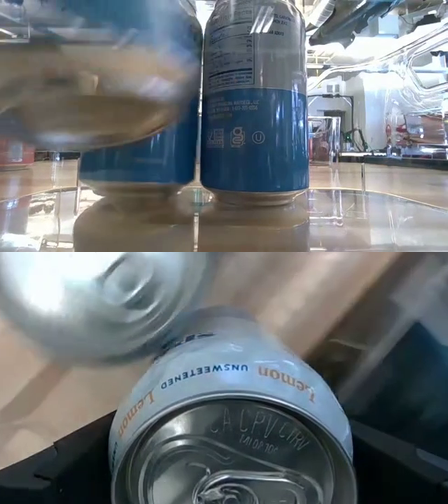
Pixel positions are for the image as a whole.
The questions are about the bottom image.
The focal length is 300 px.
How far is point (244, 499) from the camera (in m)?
0.072
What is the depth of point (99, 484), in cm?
7.9
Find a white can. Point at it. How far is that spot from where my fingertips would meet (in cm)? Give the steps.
Where the fingertips would meet: at (221, 422), depth ≈ 11.0 cm
White can: at (232, 450), depth ≈ 7.0 cm
Forward = object depth − fingertip depth = 7.0 − 11.0 = -4.0 cm
Right of the fingertips ≈ -0.1 cm
Down from the fingertips ≈ 0.0 cm
Distance = √(forward² + right² + down²) = √((-4.0)² + (-0.1)² + 0.0²) = 4.0 cm
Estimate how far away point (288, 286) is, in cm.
22.8
